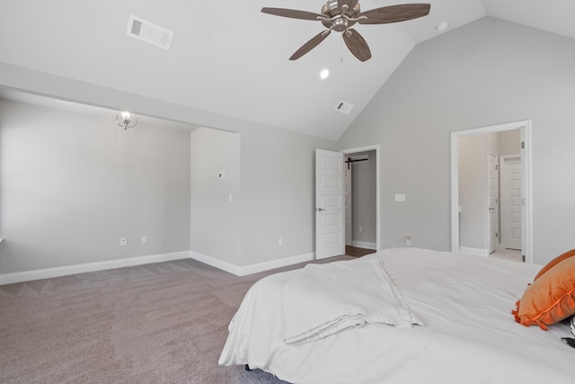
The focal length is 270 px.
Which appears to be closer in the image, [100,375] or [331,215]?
[100,375]

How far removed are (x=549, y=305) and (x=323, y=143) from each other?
14.7 ft

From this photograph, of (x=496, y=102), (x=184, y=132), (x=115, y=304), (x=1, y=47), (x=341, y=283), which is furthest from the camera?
(x=184, y=132)

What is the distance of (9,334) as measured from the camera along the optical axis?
91.8 inches

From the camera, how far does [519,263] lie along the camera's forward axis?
2.02 m

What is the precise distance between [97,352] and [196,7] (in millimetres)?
3141

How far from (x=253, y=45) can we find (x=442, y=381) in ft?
11.1

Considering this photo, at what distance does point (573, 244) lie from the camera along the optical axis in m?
3.13

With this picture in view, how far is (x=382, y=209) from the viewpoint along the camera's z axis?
4.83m

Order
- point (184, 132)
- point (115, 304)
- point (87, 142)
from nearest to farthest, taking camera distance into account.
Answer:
point (115, 304) → point (87, 142) → point (184, 132)

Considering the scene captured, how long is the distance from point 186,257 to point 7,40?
4.07 meters

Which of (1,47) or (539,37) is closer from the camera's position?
(1,47)

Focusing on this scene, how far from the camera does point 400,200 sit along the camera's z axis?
15.2 ft

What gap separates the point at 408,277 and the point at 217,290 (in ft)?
8.17

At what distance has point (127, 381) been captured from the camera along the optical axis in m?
1.75

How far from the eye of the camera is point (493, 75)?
3.68 meters

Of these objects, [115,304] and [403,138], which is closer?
[115,304]

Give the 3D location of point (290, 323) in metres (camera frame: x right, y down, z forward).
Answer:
(0.02, 0.68, 1.38)

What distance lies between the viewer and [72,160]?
13.9 ft

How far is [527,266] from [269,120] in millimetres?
3620

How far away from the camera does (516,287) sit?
5.22ft

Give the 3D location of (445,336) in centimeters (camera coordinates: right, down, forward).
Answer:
(62, 57, 104)

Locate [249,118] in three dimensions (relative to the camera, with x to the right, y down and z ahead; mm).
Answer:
(-596, -1151, 4168)
